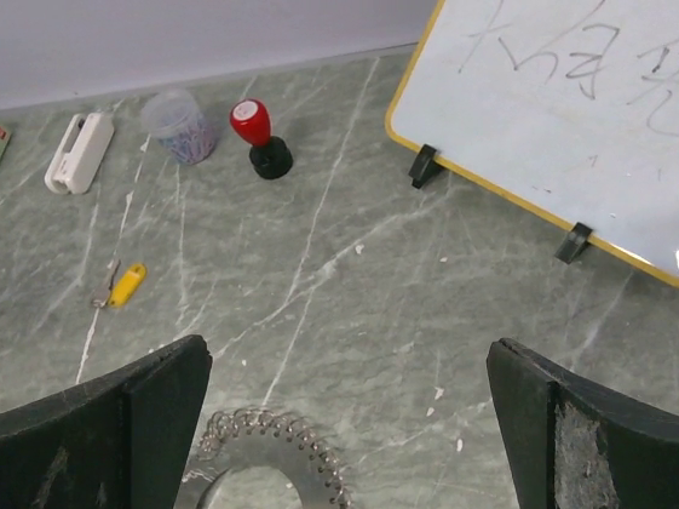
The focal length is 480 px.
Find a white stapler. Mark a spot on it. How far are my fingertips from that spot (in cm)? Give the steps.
Where the fingertips would meet: at (356, 341), depth ≈ 14.9 cm
White stapler: at (84, 144), depth ≈ 53.1 cm
Ahead = object depth - fingertip depth = 53.1 - 14.9 = 38.2 cm
Right of the fingertips ≈ -31.5 cm
Down from the fingertips ≈ -17.7 cm
Straight-line distance = √(ahead² + right² + down²) = √(38.2² + (-31.5)² + (-17.7)²) = 52.6 cm
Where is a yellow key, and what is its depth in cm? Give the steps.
Pixel: (132, 278)
Edge pixels: (112, 305), (141, 264)
Apparent span = √((141 - 112)² + (305 - 264)²) = 50 px
Real span ≈ 4.8 cm
Distance = focal length · real span / apparent span = 480 · 4.8 / 50 = 46.1 cm
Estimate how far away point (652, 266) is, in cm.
34.3
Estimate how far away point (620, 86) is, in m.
0.349
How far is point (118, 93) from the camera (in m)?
0.609
